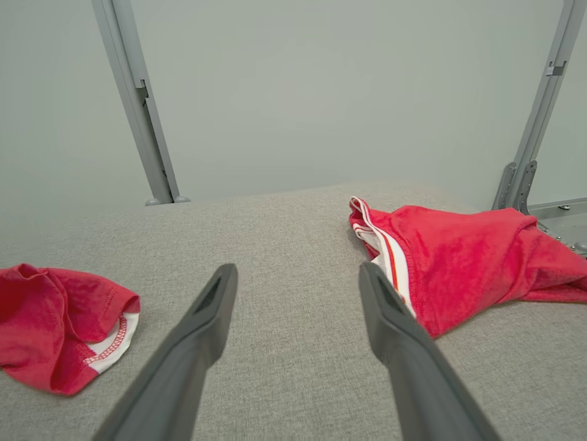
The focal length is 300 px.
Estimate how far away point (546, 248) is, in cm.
24.8
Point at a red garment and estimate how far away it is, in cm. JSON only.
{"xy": [40, 322], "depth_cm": 20.0}
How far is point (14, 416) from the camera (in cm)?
16.5
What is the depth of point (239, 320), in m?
0.22
